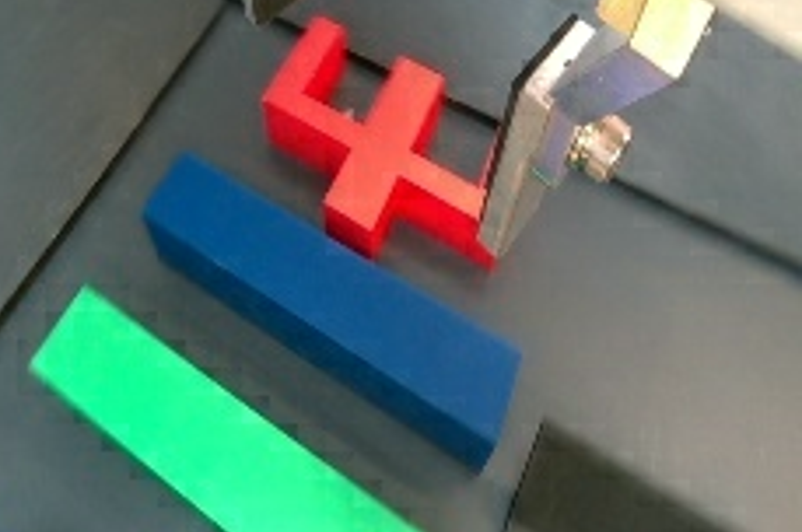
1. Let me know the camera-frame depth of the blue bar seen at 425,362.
254 millimeters
